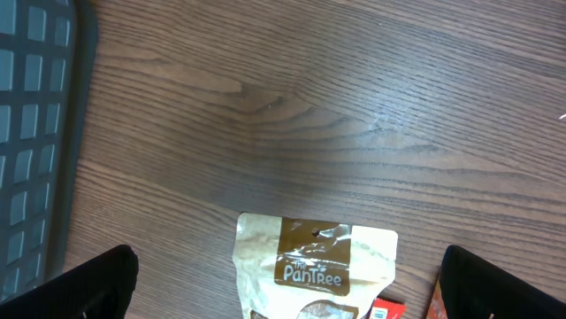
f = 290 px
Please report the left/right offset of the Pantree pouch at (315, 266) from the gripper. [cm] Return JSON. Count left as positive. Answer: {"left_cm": -3}
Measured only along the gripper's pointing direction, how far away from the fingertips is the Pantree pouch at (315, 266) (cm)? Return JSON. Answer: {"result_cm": 13}
